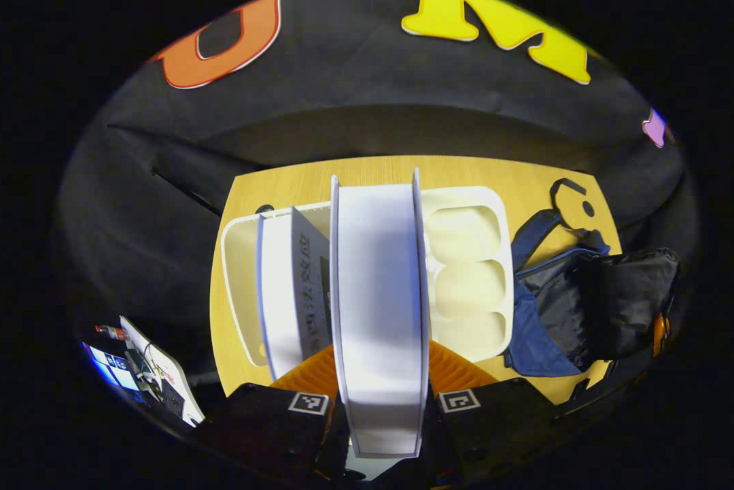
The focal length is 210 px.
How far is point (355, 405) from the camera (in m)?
0.083
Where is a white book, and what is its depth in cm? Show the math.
Location: (380, 315)
Edge pixels: (332, 317), (428, 312)
Span in pixels = √((428 - 332)² + (317 - 312)²) = 96 px
Physical span ≈ 4.6 cm
Depth = focal length · physical span / span in pixels = 210 · 4.6 / 96 = 10.1 cm
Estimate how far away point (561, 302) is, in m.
0.296
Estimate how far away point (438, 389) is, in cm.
7.7
